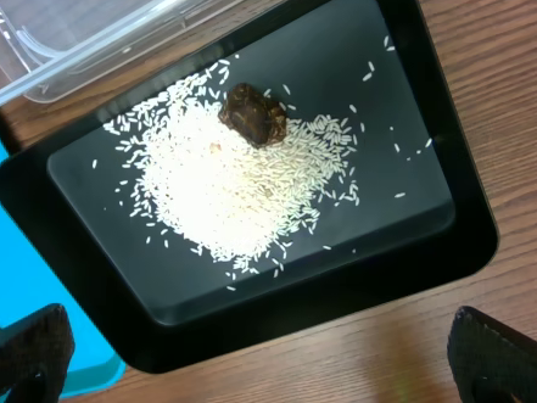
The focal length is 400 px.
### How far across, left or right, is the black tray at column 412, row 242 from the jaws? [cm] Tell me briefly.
For the black tray: 10.6 cm to the right.

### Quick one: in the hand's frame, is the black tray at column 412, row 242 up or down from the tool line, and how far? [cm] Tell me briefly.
The gripper should go 8.2 cm down.

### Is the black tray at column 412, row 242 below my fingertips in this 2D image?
No.

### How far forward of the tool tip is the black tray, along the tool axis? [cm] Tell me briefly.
16.2 cm more.

